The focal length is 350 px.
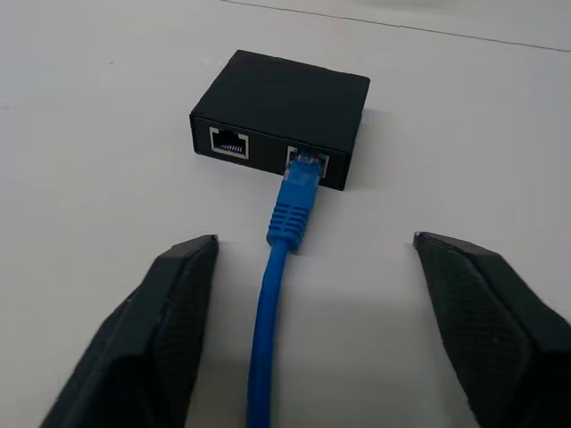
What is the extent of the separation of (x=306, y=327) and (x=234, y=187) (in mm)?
57

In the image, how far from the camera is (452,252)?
0.080 metres

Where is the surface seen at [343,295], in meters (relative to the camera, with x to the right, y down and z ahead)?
(0.018, 0.024, 0.104)

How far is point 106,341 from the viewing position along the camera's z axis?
61 millimetres

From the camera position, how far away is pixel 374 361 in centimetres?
9.3

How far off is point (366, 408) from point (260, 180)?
0.261 ft

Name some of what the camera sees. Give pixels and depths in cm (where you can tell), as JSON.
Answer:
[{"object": "blue Ethernet cable", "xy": [274, 268]}, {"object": "small black box", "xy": [281, 102], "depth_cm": 12.6}]

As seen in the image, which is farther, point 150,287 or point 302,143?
point 302,143

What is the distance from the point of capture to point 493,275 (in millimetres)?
69

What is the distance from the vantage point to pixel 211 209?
0.402ft

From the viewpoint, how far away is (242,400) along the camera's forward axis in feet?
0.280

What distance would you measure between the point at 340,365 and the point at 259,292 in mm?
29

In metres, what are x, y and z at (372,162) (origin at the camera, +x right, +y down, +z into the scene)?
(0.036, -0.020, 0.140)

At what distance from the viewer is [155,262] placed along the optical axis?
0.075 metres

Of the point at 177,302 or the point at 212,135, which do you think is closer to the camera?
the point at 177,302

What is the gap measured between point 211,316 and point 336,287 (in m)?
0.038

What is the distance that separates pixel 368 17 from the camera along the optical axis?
8.36 inches
